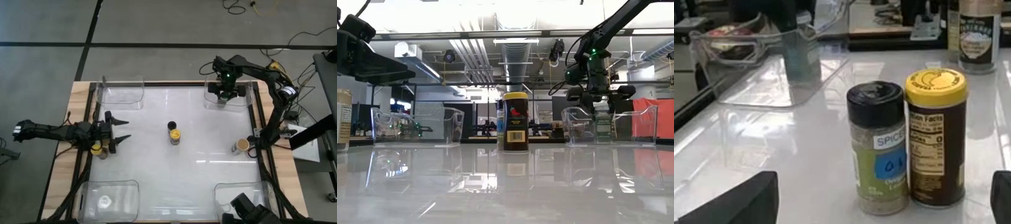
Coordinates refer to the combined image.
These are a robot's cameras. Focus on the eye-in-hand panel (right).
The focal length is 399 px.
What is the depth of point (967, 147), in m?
0.417
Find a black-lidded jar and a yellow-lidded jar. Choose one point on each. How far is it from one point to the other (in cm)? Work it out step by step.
Black-lidded jar: at (876, 165), depth ~ 31.4 cm
Yellow-lidded jar: at (936, 136), depth ~ 30.7 cm
Offset in the image plane ~ 5.2 cm
Depth offset = 31.4 - 30.7 = 0.7 cm
Straight-line distance = sqrt(offset in the image plane**2 + depth offset**2) = sqrt(5.2**2 + 0.7**2) = 5.2 cm
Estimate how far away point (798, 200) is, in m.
0.370
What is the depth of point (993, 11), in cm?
56.0
